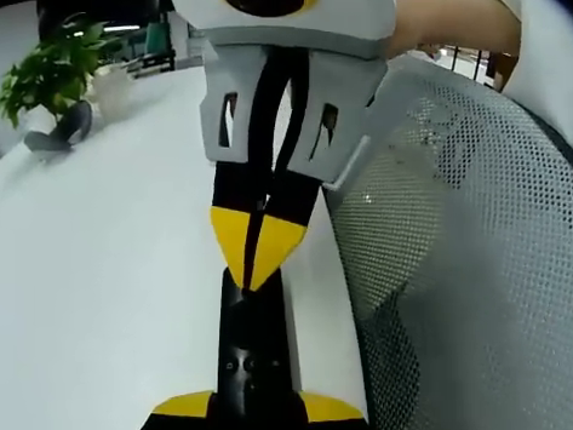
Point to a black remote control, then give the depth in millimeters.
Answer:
(253,366), 108 millimeters

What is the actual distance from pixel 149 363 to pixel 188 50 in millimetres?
6282

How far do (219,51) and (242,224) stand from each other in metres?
0.085

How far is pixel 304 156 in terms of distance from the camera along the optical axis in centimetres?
10.7

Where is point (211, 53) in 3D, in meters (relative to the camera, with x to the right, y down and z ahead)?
(-0.032, -0.077, 0.099)

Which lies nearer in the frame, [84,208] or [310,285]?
[310,285]

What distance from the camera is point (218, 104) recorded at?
0.110 meters

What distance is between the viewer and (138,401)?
9.7 cm

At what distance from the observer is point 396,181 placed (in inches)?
7.85

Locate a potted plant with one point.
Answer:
[53,75]

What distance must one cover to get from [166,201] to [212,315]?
138 mm

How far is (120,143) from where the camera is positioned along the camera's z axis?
0.363 m

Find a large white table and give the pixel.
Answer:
(66,305)

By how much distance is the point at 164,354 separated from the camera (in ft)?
0.403

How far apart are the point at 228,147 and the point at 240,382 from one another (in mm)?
111

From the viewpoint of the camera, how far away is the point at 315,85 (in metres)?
0.095

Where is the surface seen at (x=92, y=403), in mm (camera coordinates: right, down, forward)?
(-115, 107, 87)

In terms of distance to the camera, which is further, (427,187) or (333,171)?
(427,187)

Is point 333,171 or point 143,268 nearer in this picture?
point 333,171

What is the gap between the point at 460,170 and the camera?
0.149m
